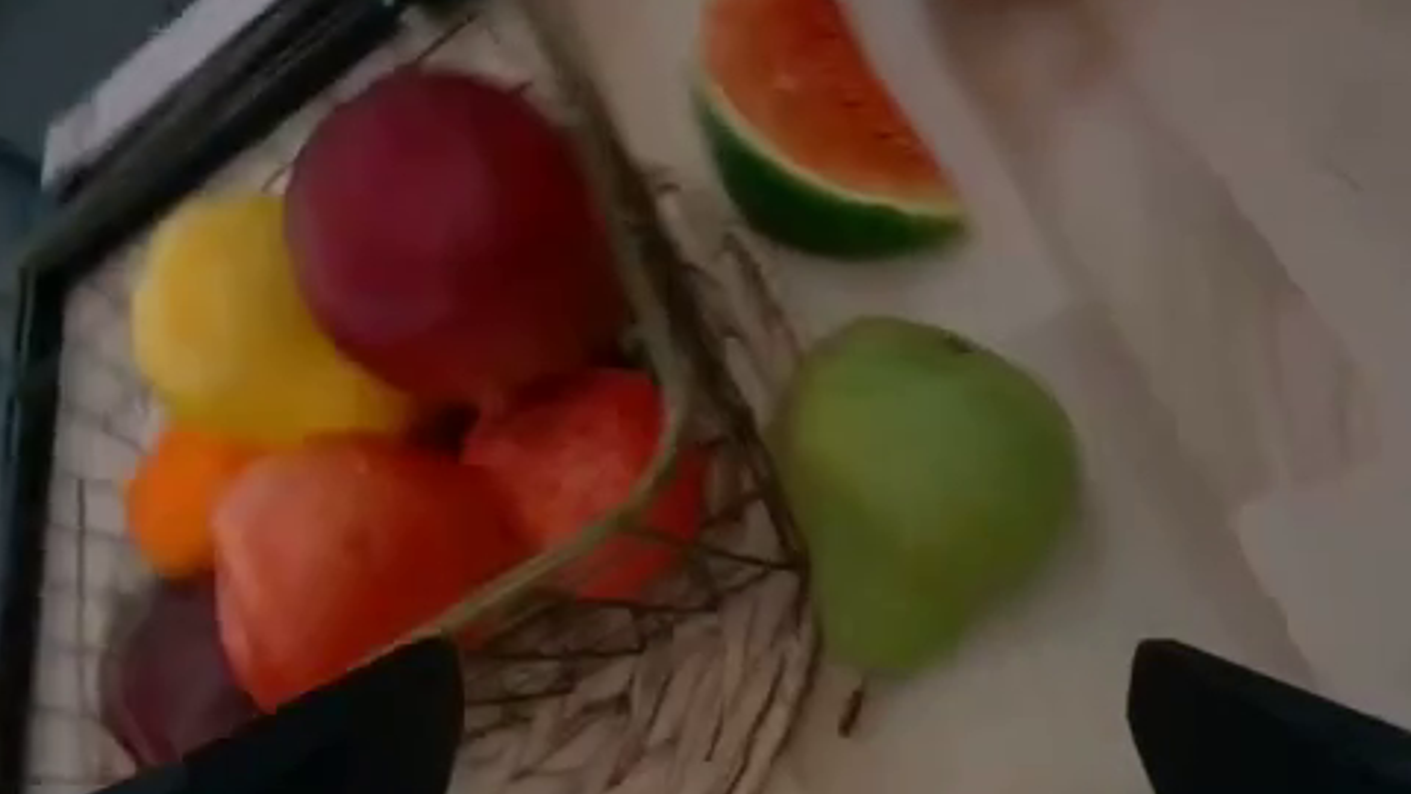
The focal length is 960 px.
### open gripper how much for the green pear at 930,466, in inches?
2.9 inches

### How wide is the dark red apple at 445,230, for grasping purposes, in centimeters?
7.3 centimeters

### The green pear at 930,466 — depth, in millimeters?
236 millimeters

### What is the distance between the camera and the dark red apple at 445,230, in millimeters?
207 millimeters

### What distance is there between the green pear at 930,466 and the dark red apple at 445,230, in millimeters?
126 millimeters

